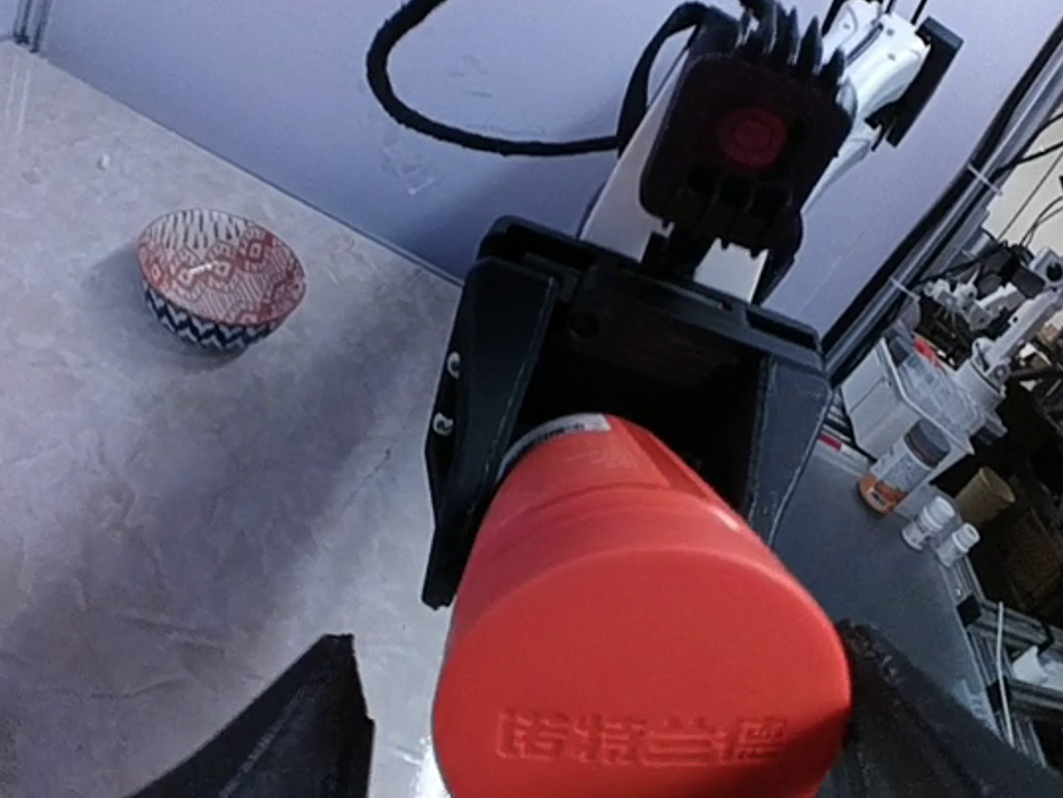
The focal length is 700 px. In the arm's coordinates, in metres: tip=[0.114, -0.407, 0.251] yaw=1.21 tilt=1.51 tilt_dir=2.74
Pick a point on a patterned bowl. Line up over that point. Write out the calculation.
Patterned bowl: pixel (222, 275)
Spot straight below the gripper: (596, 670)
Error right in the image ≈ -0.174 m
Error up in the image ≈ 0.353 m
Image right, in the arm's axes = (cos(yaw), sin(yaw)) = (cos(1.21), sin(1.21)) = (0.353, 0.936)
Image up, in the arm's axes = (-sin(yaw), cos(yaw)) = (-0.936, 0.353)
Move = error right * image right + error up * image up = -0.174 * (0.353, 0.936) + 0.353 * (-0.936, 0.353) = (-0.392, -0.038) m
Target = tip + move = (0.114, -0.407) + (-0.392, -0.038) = (-0.278, -0.445) m
Distance to move = sqrt((-0.392)^2 + (-0.038)^2) = 0.394 m
Lined up before the move (within 0.02 m)? 0.394 >= 0.02, so no
